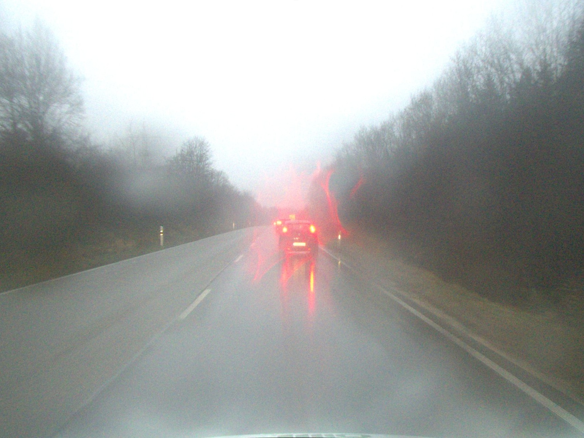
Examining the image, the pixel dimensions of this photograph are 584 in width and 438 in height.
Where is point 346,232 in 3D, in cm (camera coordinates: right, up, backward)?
(286, -69, -3095)

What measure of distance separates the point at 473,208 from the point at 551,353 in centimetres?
1363

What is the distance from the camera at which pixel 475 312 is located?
9932 millimetres

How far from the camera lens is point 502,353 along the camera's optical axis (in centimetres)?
709

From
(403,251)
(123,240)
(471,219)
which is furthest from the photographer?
(403,251)

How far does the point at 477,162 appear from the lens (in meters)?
21.8

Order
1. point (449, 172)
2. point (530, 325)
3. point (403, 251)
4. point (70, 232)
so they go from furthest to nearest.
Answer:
point (403, 251) > point (449, 172) > point (70, 232) > point (530, 325)

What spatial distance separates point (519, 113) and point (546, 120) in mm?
923

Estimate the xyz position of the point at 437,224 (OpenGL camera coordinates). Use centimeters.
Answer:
(602, -21, -2432)

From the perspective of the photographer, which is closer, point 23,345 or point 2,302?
point 23,345

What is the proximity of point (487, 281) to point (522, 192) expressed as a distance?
3884 mm

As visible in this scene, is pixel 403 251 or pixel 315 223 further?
pixel 403 251

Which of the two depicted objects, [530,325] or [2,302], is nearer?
[530,325]

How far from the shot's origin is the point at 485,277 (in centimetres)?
2144

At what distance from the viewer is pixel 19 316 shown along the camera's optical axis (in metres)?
9.31

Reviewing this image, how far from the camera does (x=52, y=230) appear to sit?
2612 cm

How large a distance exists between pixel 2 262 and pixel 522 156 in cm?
1599

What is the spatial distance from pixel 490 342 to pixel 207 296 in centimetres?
586

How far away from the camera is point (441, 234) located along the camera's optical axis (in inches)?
949

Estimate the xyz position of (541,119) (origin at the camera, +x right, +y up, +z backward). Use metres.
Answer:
(8.19, 3.12, -19.28)

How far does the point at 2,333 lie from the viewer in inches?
307

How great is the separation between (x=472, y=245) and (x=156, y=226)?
15775 millimetres

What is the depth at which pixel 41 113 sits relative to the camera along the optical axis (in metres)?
33.8
